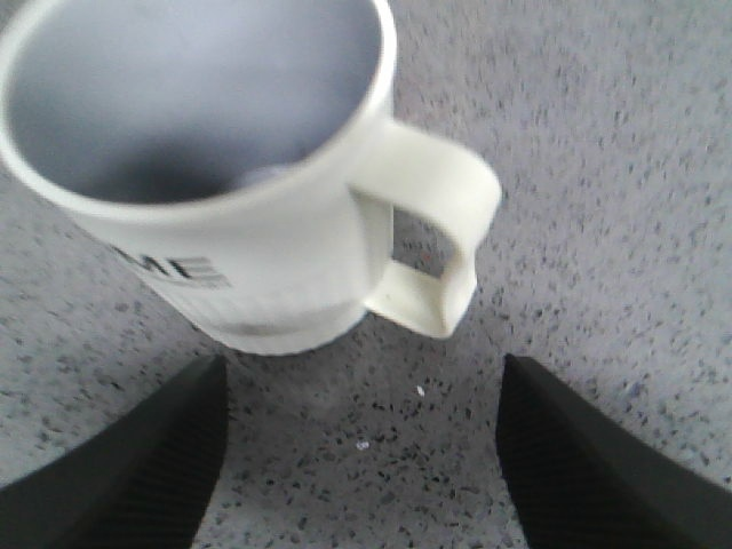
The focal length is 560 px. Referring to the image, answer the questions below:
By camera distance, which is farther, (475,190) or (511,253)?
(511,253)

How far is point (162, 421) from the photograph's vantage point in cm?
8.5

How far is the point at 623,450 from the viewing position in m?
0.079

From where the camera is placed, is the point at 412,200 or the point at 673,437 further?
the point at 673,437

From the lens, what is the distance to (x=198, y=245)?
0.106 metres

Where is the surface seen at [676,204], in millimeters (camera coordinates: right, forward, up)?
(110, 199, 20)

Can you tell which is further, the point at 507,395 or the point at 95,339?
the point at 95,339

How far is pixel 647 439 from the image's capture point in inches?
6.55

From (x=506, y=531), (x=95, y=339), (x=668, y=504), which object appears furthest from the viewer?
(x=95, y=339)

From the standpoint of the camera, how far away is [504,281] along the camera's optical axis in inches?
7.53

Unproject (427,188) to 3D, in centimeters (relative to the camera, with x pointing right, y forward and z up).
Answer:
(1.3, 11.0, 1.4)

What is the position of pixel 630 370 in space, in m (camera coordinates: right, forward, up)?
(0.083, 0.175, -0.034)

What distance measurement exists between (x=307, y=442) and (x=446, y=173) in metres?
0.102

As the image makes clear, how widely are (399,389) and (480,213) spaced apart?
0.083m

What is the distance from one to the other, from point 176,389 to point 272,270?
0.036 metres

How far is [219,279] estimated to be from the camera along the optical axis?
4.80 inches

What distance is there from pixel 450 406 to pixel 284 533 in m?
0.061

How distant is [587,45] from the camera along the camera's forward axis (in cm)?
23.4

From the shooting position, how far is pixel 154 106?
159mm

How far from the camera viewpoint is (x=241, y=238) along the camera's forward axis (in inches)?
4.22

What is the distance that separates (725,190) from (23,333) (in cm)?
25.0

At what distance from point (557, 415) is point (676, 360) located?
11.0cm

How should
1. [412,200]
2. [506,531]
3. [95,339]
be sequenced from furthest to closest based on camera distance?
[95,339] → [506,531] → [412,200]
